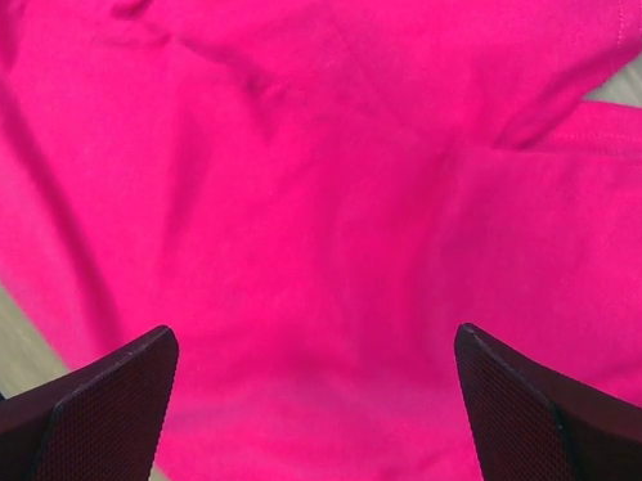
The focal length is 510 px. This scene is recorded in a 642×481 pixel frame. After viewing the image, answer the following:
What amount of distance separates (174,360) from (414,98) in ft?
0.50

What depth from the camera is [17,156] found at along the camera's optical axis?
0.926 feet

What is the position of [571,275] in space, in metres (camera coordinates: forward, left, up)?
(0.226, -0.114, -0.016)

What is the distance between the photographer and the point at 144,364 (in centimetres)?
12.5

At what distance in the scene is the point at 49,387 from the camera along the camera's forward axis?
0.323 ft

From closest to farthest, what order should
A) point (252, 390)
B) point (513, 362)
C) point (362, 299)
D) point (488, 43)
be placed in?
point (513, 362) < point (488, 43) < point (362, 299) < point (252, 390)

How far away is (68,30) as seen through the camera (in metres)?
0.27

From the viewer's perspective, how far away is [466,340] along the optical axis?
13.9cm

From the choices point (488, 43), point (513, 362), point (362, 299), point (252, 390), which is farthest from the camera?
point (252, 390)

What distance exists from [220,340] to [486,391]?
180mm

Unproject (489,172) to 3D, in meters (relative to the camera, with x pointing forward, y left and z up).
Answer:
(0.227, -0.076, 0.030)

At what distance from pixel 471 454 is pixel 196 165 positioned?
0.666 feet

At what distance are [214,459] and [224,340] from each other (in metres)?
0.07

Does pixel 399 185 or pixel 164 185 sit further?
pixel 164 185

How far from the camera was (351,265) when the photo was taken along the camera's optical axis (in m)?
0.25

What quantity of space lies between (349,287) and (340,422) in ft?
0.24

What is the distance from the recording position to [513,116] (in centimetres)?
22.1

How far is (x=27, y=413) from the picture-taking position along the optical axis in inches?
3.35

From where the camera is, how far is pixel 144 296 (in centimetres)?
27.9

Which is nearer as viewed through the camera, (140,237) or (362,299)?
(362,299)

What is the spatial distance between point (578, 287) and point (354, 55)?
14.6 cm

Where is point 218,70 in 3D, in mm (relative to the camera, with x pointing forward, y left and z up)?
(249, 49, 82)

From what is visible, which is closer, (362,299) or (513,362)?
(513,362)
